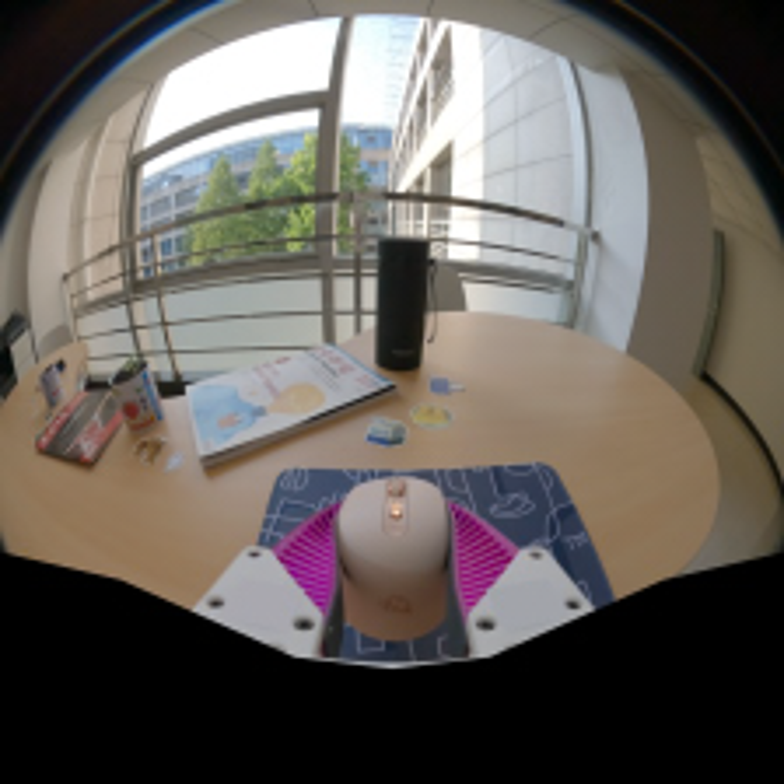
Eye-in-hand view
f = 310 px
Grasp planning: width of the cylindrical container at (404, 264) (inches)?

~2.8 inches

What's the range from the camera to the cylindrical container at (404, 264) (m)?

~0.425 meters

